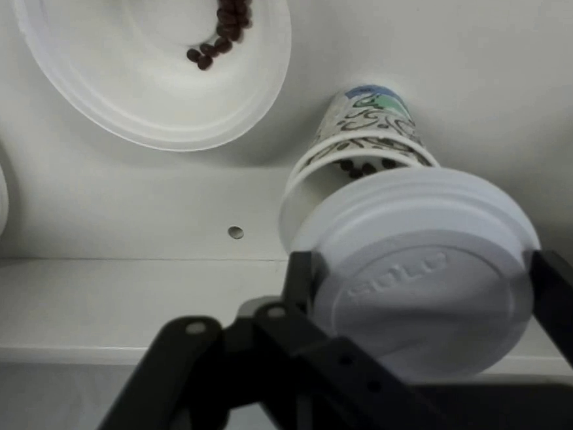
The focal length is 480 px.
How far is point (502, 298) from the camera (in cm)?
14.9
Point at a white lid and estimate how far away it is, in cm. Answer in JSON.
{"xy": [422, 288], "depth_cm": 14.5}
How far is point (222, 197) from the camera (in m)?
0.398
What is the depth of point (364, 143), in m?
0.225
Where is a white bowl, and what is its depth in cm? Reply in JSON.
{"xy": [156, 105], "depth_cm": 31.8}
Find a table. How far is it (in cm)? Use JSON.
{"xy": [501, 27], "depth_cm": 30.6}
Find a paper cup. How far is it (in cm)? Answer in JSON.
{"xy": [364, 116], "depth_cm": 25.9}
